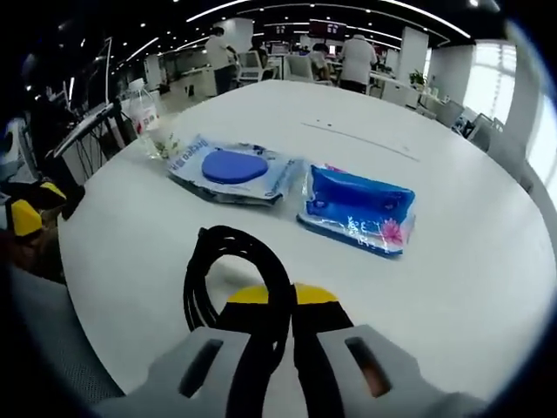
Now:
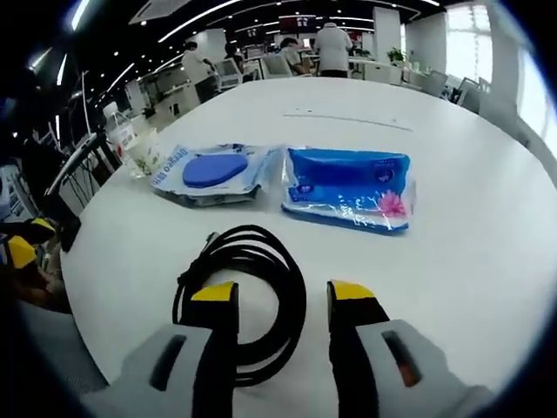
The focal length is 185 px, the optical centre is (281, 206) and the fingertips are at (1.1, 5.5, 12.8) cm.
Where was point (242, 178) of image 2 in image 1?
[263, 182]
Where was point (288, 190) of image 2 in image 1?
[306, 203]
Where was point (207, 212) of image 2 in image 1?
[224, 209]
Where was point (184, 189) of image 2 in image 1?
[204, 182]
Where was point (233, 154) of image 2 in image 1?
[254, 156]
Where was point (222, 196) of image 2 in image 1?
[243, 197]
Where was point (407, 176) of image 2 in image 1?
[410, 208]
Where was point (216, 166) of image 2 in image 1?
[237, 165]
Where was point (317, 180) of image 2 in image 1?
[331, 198]
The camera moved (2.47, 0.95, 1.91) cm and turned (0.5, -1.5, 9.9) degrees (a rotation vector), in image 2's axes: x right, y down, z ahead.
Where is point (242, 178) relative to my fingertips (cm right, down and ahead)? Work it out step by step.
In image 1: (263, 182)
Lens distortion: small
Corrected for the turn = (263, 182) rotated by (-0.5, 1.5, -9.9) degrees = (264, 187)
Disparity in x = 264 - 242 = 22 px
Pixels from centre = 264 - 281 = -17 px
Depth = (focal length * move right - pixels from centre * move ahead) / disparity = (185 * 2.47 - (-17) * 1.91) / 22 = (456.95 - (-32.47)) / 22 = 489.42 / 22 = 22.2 cm
Right of the camera: about -4.8 cm
Down from the camera: about -3.5 cm
Offset = (right, down, depth) - fingertips = (-4.8, -3.5, 22.2) - (1.1, 5.5, 12.8) = (-5.9, -9.0, 9.4) cm
Between the fingers? no
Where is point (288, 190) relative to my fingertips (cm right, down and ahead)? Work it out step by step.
In image 1: (306, 203)
Lens distortion: small
Corrected for the turn = (306, 203) rotated by (-0.5, 1.5, -9.9) degrees = (310, 200)
Disparity in x = 310 - 288 = 22 px
Pixels from centre = 310 - 281 = 29 px
Depth = (focal length * move right - pixels from centre * move ahead) / disparity = (185 * 2.47 - 29 * 1.91) / 22 = (456.95 - 55.39) / 22 = 401.56 / 22 = 18.3 cm
Right of the camera = (x - centre x) * depth / focal length = (288 - 281) * 18.3 / 185 = 0.7 cm
Down from the camera = (y - centre y) * depth / focal length = (190 - 206) * 18.3 / 185 = -1.6 cm
Offset = (right, down, depth) - fingertips = (0.7, -1.6, 18.3) - (1.1, 5.5, 12.8) = (-0.4, -7.1, 5.5) cm
Between the fingers? no
